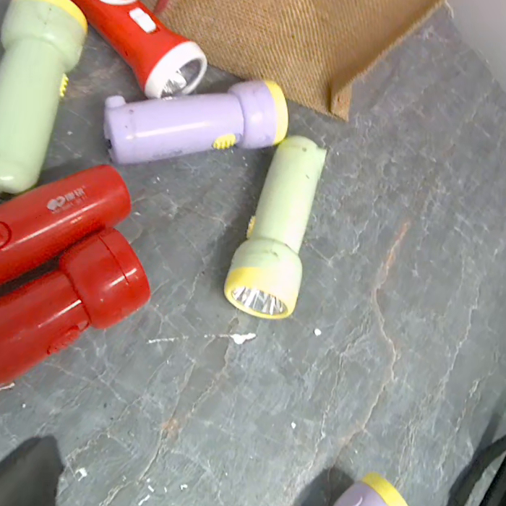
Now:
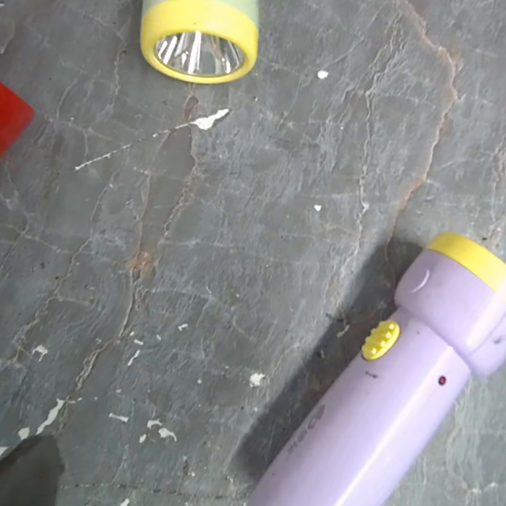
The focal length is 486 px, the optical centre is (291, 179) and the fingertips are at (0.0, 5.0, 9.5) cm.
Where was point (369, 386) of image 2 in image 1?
out of view
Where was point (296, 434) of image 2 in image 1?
out of view
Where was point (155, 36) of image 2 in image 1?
[238, 285]
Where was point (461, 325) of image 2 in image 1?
out of view
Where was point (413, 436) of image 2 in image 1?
out of view
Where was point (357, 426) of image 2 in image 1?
out of view
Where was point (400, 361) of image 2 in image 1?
out of view
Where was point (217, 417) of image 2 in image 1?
out of view
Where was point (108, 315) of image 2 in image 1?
[136, 460]
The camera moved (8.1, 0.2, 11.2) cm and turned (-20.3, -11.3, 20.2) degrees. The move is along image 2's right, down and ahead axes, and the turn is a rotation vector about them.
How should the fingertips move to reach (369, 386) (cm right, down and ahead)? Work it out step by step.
Same point in image 1: out of view, so can't triangulate
Estimated depth ≈ 17.0 cm
Right of the camera ≈ 2.7 cm
Down from the camera ≈ 6.8 cm
From the fingertips = (right, down, depth) - fingertips = (2.7, 6.8, 17.0) - (0.0, 5.0, 9.5) = (2.7, 1.8, 7.5) cm
Between the fingers? no
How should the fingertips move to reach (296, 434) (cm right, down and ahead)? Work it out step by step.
Same point in image 1: out of view, so can't triangulate
Estimated depth ≈ 17.5 cm
Right of the camera ≈ 0.2 cm
Down from the camera ≈ 8.6 cm
From the fingertips = (right, down, depth) - fingertips = (0.2, 8.6, 17.5) - (0.0, 5.0, 9.5) = (0.2, 3.6, 8.0) cm
Between the fingers? no
